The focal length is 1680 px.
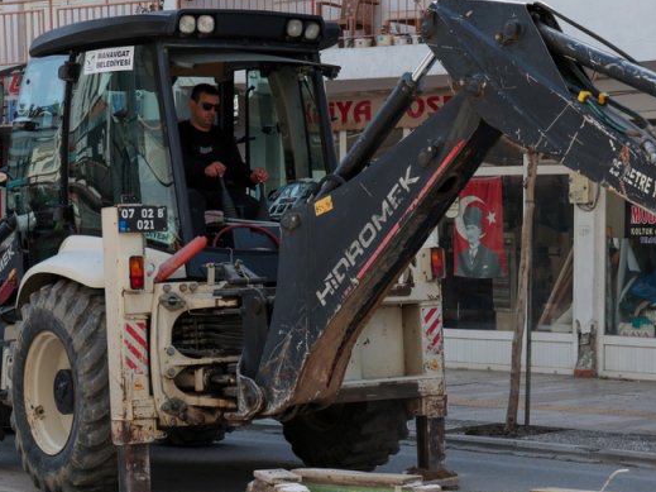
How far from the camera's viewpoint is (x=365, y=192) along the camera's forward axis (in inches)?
382

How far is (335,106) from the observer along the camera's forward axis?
23.5 metres

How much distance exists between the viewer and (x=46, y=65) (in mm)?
12405

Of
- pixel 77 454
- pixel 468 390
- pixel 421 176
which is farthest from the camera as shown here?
pixel 468 390

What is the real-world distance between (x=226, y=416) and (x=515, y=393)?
17.8 ft

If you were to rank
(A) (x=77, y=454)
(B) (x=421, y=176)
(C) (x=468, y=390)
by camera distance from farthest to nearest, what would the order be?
(C) (x=468, y=390)
(A) (x=77, y=454)
(B) (x=421, y=176)

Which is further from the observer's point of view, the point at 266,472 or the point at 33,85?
the point at 33,85

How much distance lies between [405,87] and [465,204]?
13516 mm

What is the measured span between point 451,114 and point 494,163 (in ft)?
43.4

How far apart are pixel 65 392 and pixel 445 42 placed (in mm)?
4141

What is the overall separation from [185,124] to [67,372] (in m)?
1.85

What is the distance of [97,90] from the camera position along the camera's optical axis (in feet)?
38.7

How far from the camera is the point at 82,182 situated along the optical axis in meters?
11.9

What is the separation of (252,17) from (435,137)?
2872 mm

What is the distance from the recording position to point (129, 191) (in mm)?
11481

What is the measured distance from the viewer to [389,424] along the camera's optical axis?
12.3 meters

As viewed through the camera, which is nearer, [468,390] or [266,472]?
[266,472]

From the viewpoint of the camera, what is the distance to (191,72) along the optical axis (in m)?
11.5

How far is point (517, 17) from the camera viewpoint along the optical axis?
8518 millimetres

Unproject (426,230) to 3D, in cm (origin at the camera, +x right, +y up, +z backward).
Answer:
(56, 9, -954)

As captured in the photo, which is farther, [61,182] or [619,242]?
[619,242]

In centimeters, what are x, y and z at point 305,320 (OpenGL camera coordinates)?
(-14, -45, -1023)

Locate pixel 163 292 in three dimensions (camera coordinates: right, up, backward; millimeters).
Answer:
(-1035, -298, -10819)
